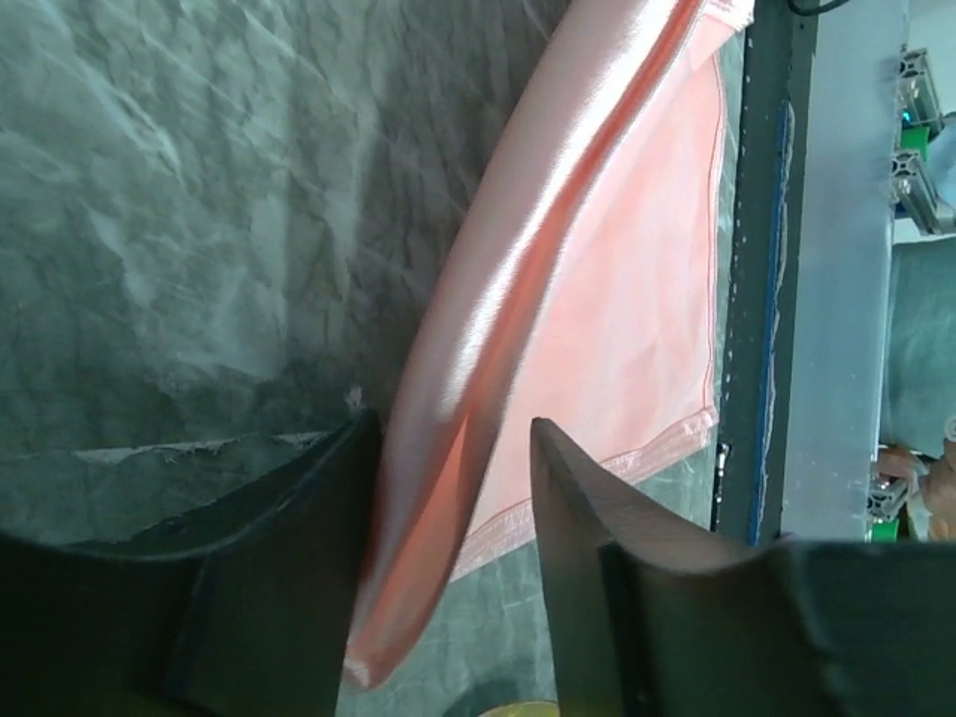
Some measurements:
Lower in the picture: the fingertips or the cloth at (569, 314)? the fingertips
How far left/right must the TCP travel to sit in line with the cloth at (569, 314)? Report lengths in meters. 0.040 right
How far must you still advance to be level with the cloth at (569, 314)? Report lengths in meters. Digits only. 0.070
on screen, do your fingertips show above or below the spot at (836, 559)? above
